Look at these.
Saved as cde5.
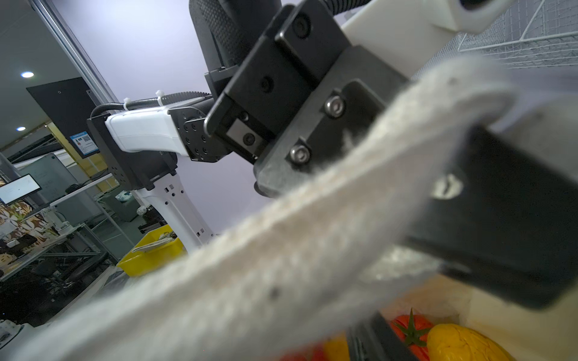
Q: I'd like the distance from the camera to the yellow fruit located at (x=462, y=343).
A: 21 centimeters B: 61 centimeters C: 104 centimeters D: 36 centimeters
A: A
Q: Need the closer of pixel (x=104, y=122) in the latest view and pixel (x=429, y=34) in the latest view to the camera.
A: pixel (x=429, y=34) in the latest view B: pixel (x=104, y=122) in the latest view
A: A
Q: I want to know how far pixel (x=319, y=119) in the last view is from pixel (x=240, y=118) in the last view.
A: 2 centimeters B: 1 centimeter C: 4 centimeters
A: C
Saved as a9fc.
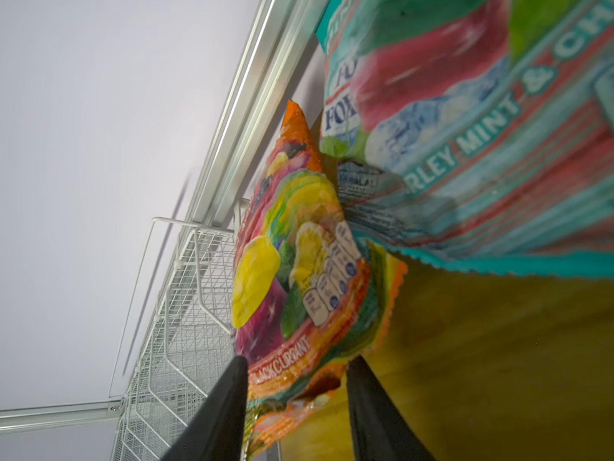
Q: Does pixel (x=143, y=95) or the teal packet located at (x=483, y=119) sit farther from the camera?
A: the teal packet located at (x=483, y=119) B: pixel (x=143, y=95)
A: B
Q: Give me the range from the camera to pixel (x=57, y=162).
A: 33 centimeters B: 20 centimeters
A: B
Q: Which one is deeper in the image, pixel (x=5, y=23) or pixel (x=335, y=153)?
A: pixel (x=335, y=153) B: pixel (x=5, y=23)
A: B
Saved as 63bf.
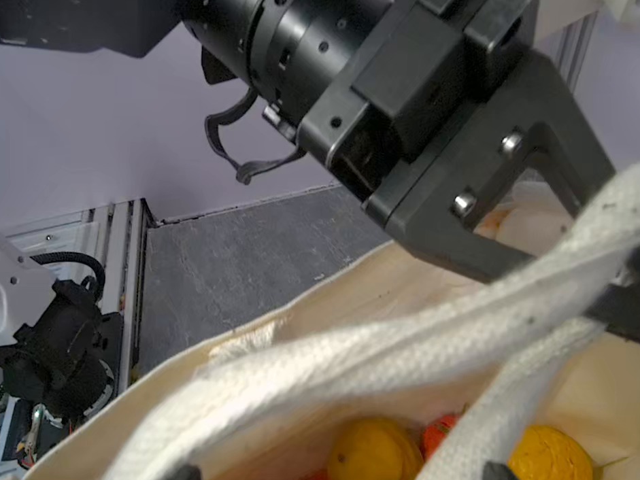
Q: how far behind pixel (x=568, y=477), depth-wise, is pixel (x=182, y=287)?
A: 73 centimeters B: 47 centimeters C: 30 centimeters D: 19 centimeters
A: C
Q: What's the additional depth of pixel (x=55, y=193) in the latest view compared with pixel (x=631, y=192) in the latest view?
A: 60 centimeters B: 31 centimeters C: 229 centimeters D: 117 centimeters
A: A
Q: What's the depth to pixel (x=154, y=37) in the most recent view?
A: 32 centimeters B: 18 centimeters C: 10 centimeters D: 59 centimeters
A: B
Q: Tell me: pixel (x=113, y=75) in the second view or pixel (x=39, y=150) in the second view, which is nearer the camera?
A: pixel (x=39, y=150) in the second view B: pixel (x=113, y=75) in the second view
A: B
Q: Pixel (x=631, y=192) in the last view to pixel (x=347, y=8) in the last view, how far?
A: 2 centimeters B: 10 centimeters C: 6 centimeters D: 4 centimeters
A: B
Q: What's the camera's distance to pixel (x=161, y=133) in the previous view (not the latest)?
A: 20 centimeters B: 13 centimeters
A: A
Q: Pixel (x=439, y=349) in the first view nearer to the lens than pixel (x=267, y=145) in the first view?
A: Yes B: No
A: B
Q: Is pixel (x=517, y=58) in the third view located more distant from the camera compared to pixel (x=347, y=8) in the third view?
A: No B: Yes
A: A
